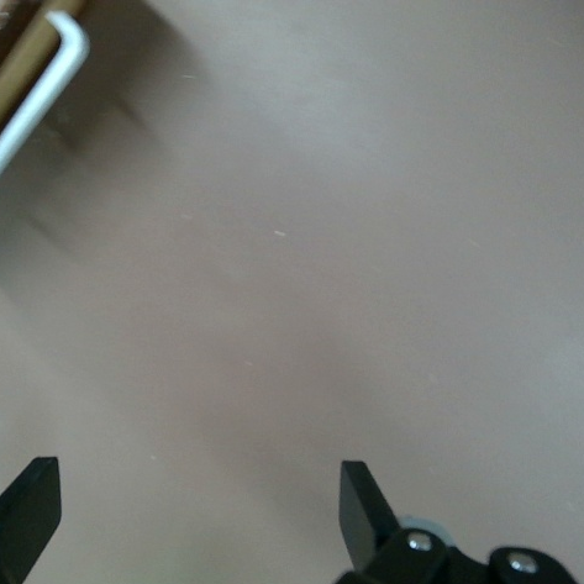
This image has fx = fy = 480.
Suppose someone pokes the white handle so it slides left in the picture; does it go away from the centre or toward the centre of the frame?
away from the centre
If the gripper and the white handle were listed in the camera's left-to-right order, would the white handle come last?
no
